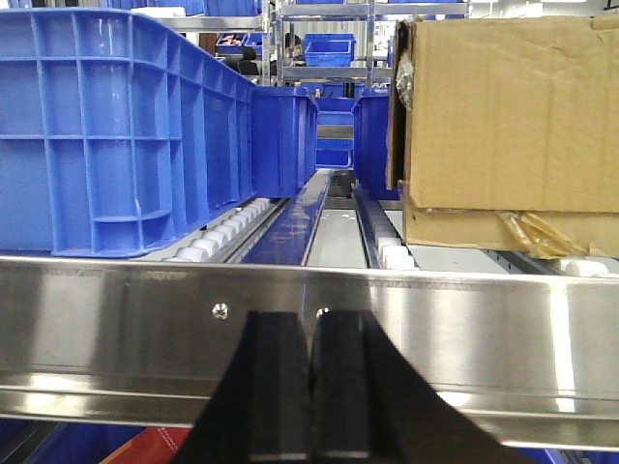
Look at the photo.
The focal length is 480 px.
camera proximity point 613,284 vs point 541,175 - Point 613,284.
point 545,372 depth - 256 mm.
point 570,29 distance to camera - 371 mm.
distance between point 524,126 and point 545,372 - 209 mm.
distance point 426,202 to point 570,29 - 171 mm.
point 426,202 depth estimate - 407 mm.
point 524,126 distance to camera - 386 mm.
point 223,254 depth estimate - 432 mm.
